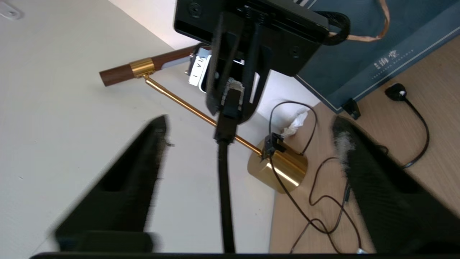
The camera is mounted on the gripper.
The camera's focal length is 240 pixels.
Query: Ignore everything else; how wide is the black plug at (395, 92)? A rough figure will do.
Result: Approximately 4 centimeters.
